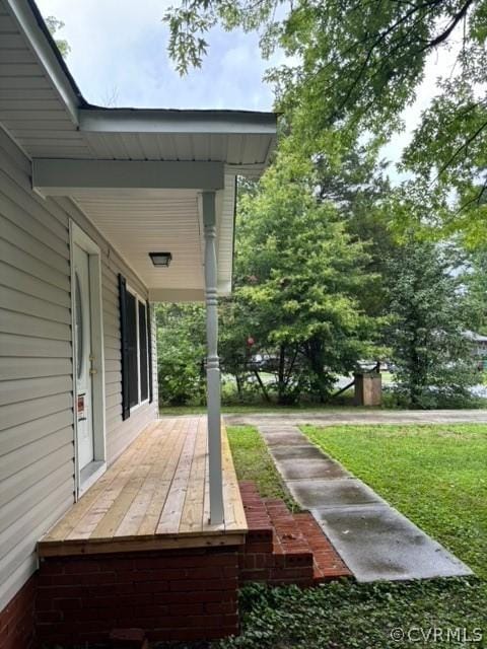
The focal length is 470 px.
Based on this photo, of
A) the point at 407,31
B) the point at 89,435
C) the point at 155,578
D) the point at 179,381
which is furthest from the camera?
the point at 179,381

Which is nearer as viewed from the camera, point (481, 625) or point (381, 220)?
point (481, 625)

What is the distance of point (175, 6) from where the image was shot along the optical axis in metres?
3.99

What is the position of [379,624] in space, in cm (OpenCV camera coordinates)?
(69, 152, 238)

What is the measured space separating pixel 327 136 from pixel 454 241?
805 cm

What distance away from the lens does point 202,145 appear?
2.43 metres

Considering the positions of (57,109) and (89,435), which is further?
(89,435)

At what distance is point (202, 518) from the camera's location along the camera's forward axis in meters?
2.66

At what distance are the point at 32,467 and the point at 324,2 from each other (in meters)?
4.64

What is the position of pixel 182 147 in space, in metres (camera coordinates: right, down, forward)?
(-0.32, -0.92, 2.45)

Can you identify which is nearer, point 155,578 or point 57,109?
point 57,109

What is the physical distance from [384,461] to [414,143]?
3.80 metres

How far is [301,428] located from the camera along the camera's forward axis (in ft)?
27.5

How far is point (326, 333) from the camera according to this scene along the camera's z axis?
11398 mm

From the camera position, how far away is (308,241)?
460 inches

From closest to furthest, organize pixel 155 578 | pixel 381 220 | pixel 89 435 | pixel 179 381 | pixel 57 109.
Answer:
pixel 57 109 < pixel 155 578 < pixel 89 435 < pixel 381 220 < pixel 179 381

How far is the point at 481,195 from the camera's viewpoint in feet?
17.6

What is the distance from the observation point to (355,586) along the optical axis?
270 centimetres

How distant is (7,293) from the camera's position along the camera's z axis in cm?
218

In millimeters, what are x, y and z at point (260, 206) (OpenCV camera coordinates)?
(436, -3080, 12211)

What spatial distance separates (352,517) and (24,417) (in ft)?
8.71

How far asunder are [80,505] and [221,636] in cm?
117

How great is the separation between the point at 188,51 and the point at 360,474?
179 inches
